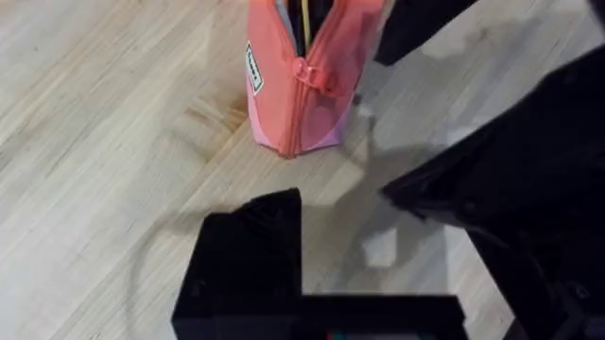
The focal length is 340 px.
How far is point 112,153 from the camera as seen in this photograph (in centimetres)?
28.7

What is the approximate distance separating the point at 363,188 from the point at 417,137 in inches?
2.76

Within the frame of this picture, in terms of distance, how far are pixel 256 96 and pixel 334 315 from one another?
19.9 centimetres

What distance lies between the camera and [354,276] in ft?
0.944

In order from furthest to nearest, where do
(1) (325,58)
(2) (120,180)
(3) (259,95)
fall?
1. (2) (120,180)
2. (3) (259,95)
3. (1) (325,58)

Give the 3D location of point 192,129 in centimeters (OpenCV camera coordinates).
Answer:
(-9.3, -3.8, 29.6)

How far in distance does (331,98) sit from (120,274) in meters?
0.213

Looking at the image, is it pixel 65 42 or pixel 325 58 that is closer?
pixel 325 58

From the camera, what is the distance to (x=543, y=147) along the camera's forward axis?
3.75 inches

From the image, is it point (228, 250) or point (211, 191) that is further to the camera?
point (211, 191)

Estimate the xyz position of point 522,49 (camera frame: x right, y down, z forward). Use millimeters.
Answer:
(220, -122, 339)

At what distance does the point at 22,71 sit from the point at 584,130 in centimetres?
37.8

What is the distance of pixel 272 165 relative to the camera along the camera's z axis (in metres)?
0.297

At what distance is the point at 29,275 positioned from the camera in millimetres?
266

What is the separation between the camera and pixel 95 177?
0.283 metres

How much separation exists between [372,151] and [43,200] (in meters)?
0.276

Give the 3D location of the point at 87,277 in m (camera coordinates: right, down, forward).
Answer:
(-0.166, 0.081, 0.269)

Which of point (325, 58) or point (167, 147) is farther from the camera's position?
point (167, 147)

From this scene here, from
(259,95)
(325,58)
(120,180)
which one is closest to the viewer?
(325,58)

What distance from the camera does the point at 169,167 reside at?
11.39 inches

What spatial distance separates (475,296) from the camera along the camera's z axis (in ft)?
0.965

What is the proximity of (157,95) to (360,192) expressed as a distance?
0.196 metres

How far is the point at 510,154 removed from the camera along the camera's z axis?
10.2 centimetres
